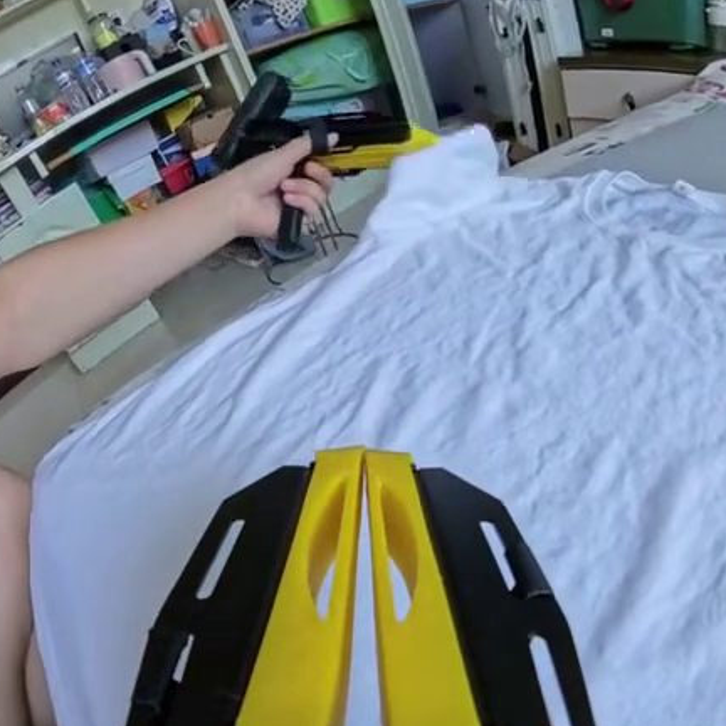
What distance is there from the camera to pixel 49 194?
2479 mm

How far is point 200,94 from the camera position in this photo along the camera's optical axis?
2.919 metres

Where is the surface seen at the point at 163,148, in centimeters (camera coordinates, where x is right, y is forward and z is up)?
(-130.2, 299.5, 147.2)

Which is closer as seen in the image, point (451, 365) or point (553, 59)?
point (451, 365)

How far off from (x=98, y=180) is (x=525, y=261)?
3100 mm

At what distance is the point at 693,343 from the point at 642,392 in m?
0.096

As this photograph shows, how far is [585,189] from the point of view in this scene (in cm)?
75.4

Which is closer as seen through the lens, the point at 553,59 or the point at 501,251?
the point at 501,251

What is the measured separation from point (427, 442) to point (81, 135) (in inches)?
117.56

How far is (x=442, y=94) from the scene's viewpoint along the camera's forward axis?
374.5 centimetres

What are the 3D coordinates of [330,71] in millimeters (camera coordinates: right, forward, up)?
(-219, 2967, 1938)

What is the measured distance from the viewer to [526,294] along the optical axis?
557 mm

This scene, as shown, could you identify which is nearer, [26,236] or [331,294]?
[331,294]

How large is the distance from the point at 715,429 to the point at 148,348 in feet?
9.125

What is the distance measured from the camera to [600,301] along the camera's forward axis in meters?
0.508

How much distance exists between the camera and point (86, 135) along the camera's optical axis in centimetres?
245.7

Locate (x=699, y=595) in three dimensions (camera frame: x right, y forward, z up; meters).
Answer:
(0.228, 0.249, -0.143)

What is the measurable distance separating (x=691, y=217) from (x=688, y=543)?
0.534 meters

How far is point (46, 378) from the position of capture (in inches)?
116.04

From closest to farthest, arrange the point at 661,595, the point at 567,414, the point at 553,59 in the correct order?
the point at 661,595
the point at 567,414
the point at 553,59

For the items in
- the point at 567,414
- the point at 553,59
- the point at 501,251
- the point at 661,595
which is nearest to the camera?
the point at 661,595

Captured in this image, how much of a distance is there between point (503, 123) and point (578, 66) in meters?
1.453

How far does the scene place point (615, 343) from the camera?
45.1 centimetres
